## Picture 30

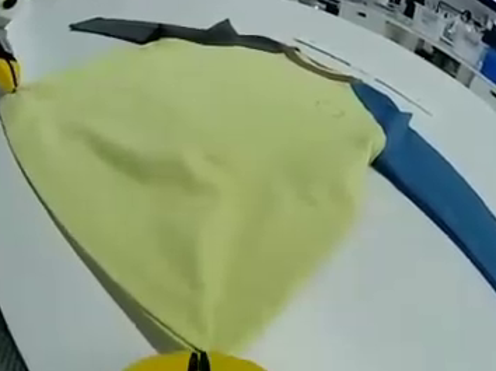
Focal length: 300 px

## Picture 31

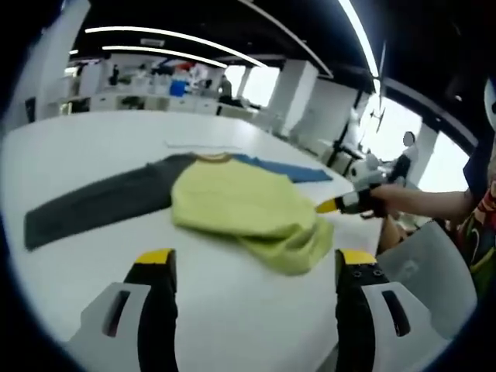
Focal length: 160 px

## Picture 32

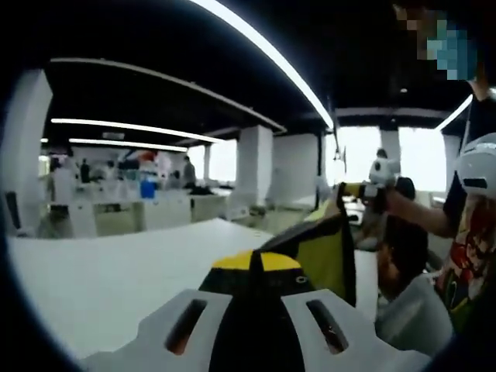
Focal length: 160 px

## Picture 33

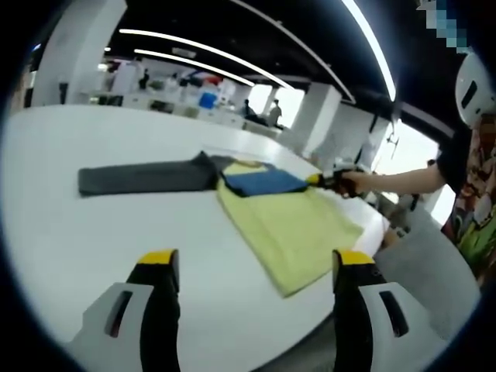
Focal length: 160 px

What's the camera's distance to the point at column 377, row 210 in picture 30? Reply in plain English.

The camera is 22.3 cm from the point at column 377, row 210 in picture 30.

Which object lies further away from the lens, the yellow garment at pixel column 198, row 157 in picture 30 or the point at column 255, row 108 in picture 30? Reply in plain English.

I'd go with the point at column 255, row 108 in picture 30.

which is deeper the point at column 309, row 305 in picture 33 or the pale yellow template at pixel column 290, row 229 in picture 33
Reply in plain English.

That's the pale yellow template at pixel column 290, row 229 in picture 33.

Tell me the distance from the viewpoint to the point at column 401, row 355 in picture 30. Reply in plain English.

14.2 cm or so.

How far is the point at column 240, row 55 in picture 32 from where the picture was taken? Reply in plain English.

Estimated at 197.7 cm.

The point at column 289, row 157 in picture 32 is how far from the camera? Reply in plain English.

Somewhere near 505.4 cm.

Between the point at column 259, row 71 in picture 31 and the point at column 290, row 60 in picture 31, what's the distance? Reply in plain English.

Best guess: 160.8 cm.

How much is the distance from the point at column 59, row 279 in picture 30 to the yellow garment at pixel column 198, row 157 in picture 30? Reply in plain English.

Around 13.5 cm, point to point.

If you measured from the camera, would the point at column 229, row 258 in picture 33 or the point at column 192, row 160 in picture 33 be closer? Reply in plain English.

The point at column 229, row 258 in picture 33 is nearer.

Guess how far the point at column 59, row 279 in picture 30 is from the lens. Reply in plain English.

The camera is 13.8 cm from the point at column 59, row 279 in picture 30.

